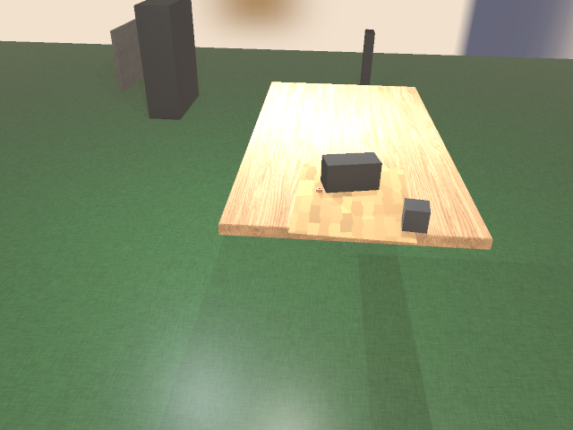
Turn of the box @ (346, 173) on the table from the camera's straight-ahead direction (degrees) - 81 degrees
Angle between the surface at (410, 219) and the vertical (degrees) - 0 degrees
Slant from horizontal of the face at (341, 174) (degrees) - 90 degrees
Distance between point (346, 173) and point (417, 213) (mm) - 199 millimeters
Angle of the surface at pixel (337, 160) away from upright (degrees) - 89 degrees
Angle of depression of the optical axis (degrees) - 31 degrees
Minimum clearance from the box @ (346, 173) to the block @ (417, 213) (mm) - 123 millimeters
